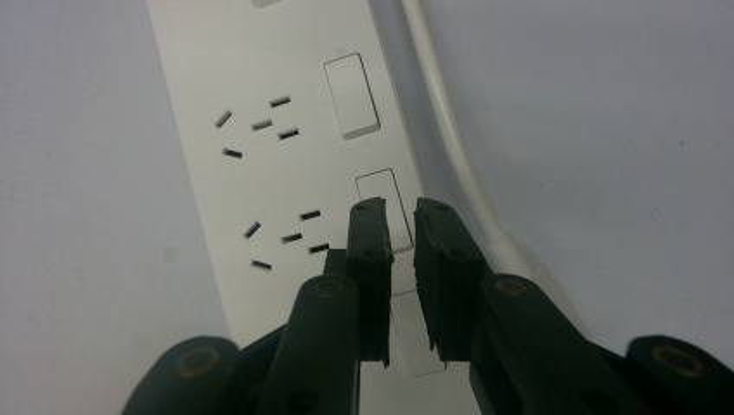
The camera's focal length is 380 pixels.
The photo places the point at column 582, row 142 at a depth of 15.0 cm.
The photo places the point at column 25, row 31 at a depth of 18.4 cm.
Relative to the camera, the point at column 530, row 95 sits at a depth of 15.3 cm.
